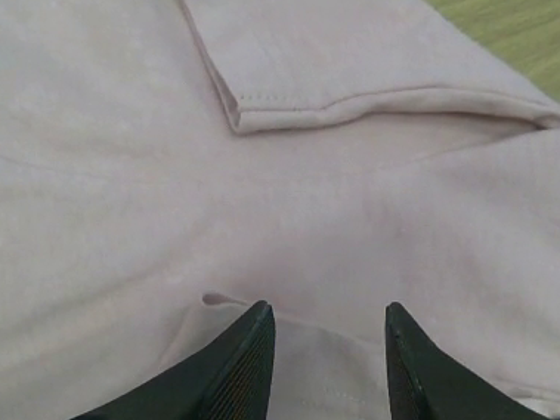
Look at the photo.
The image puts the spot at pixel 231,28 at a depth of 212 mm.
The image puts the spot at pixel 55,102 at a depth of 202 mm.
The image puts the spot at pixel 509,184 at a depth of 213 mm.
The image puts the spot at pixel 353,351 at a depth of 193 mm.
